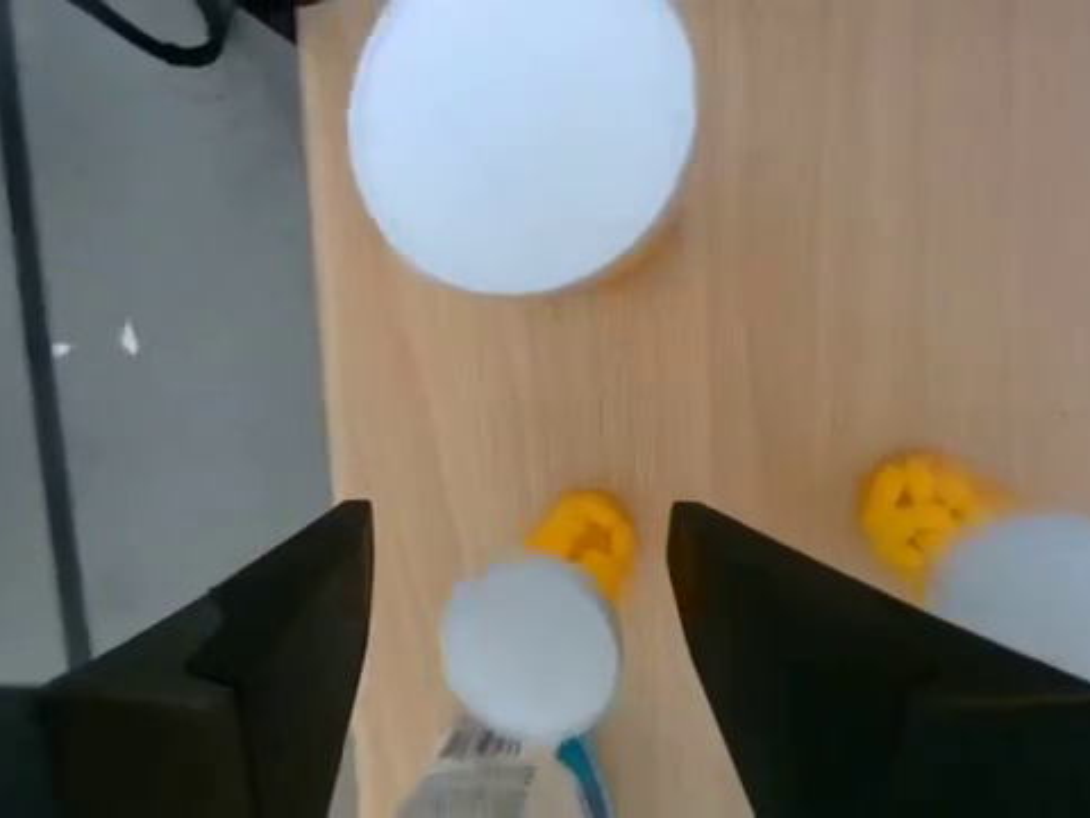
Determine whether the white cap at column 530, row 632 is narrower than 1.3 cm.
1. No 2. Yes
1. No
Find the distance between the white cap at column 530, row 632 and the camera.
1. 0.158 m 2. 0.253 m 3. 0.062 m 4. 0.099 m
4. 0.099 m
